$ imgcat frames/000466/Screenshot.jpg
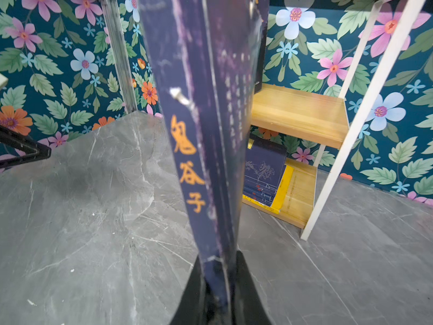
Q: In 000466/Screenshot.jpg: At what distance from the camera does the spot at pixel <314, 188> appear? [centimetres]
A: 42.4
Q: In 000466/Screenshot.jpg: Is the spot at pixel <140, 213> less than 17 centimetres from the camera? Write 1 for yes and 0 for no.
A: 0
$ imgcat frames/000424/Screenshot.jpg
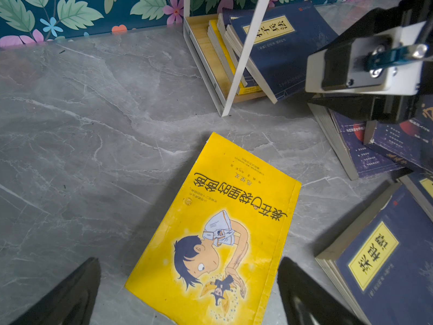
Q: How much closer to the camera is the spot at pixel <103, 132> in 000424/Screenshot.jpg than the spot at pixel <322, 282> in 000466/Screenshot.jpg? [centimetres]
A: 5.7
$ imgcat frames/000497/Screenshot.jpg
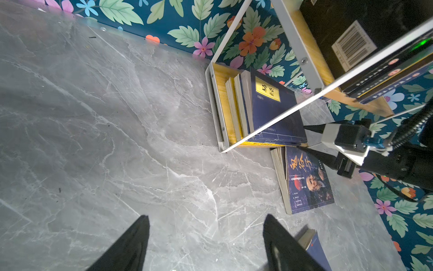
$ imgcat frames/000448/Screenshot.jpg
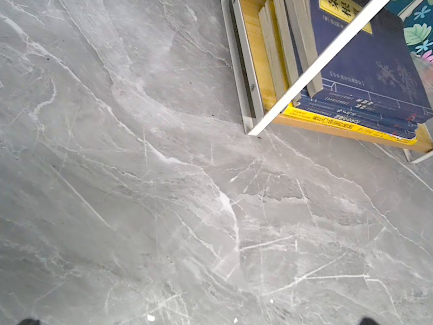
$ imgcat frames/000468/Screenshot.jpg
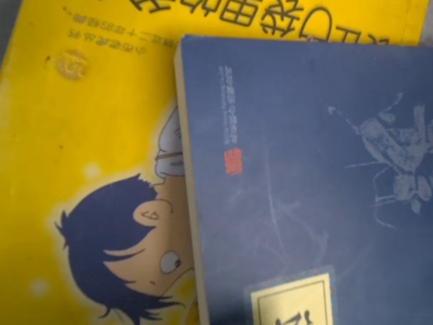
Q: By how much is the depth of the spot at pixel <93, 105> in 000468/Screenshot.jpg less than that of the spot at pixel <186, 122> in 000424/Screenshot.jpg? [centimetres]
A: 18.0
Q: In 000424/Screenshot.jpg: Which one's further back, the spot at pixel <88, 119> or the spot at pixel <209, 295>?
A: spot at pixel <88, 119>
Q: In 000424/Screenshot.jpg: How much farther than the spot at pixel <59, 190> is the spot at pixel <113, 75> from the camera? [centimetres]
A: 9.2
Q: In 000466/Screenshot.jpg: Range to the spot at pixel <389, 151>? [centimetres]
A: 46.5
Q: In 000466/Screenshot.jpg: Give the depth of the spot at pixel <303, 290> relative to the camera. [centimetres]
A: 30.2
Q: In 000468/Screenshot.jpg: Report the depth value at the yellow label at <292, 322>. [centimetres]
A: 9.9
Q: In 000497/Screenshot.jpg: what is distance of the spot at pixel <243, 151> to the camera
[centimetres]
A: 35.8
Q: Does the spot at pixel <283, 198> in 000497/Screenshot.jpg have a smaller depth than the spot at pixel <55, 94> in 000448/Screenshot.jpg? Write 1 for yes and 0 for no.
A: 0
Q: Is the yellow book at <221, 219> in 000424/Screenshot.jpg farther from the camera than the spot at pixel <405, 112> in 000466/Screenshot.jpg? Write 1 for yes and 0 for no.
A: 0
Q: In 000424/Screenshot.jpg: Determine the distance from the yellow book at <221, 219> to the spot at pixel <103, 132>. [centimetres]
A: 21.1
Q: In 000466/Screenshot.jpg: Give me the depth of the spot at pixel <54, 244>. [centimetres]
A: 33.7
